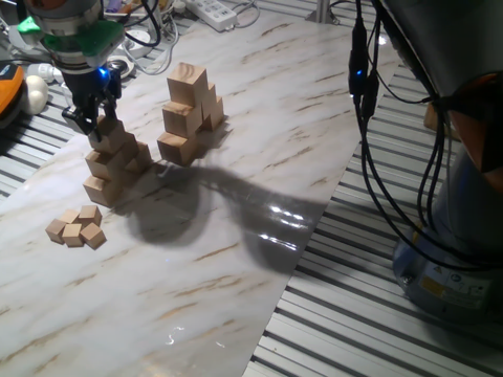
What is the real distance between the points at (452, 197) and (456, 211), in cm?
2.1
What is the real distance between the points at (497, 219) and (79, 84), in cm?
65.7
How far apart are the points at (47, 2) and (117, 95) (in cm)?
26.7
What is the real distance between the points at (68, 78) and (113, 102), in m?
0.124
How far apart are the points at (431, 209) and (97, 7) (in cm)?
56.9
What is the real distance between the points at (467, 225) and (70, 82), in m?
0.641
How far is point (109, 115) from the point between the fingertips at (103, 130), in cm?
3.1
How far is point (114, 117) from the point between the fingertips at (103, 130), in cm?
3.2
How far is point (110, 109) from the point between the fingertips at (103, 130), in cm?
4.4
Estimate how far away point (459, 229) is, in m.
0.670
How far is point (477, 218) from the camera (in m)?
0.658
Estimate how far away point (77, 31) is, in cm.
69.8
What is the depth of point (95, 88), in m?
0.792
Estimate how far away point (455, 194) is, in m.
0.679
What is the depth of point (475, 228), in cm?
65.8
